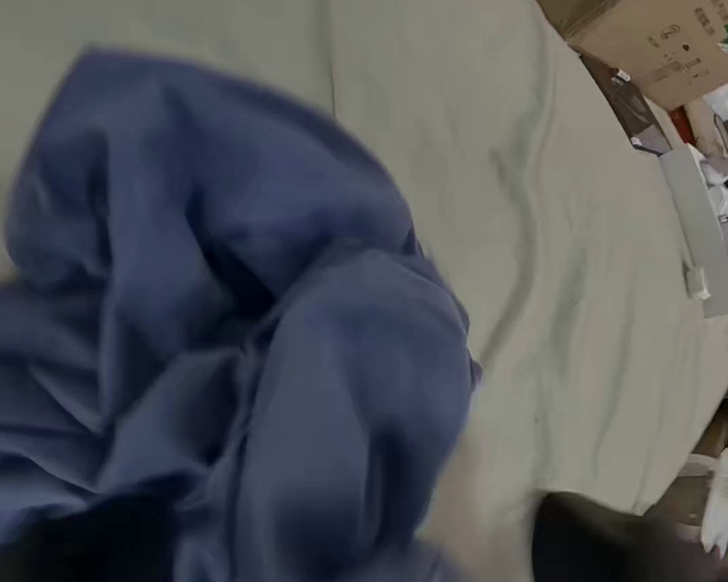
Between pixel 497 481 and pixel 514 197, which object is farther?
pixel 514 197

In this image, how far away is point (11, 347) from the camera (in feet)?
0.311

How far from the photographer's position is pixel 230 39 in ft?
0.634

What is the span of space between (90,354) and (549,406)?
0.838 ft

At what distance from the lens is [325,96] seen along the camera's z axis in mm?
210

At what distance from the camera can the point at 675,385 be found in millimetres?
355

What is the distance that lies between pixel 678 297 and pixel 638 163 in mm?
187

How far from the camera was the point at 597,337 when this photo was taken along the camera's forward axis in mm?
279

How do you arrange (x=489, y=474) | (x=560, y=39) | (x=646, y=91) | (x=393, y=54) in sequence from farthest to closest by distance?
(x=646, y=91)
(x=560, y=39)
(x=393, y=54)
(x=489, y=474)

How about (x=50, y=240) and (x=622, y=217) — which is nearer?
(x=50, y=240)

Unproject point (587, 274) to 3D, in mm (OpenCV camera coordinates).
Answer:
(185, -16, 290)

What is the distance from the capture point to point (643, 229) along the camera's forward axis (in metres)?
0.381

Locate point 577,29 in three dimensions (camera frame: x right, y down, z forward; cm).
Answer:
(31.0, -38.6, 43.1)

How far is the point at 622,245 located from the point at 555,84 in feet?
0.621

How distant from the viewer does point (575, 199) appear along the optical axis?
12.14 inches

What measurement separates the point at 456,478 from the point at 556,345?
4.80 inches

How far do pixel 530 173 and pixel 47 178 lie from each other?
1.005 feet

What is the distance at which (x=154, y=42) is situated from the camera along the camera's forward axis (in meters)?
0.172

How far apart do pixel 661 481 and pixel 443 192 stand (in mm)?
390

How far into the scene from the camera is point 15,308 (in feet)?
0.326

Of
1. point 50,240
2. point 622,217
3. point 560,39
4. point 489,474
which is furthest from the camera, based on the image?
point 560,39

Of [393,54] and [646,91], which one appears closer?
[393,54]

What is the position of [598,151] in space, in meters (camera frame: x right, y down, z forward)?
(0.259, -0.159, 0.367)
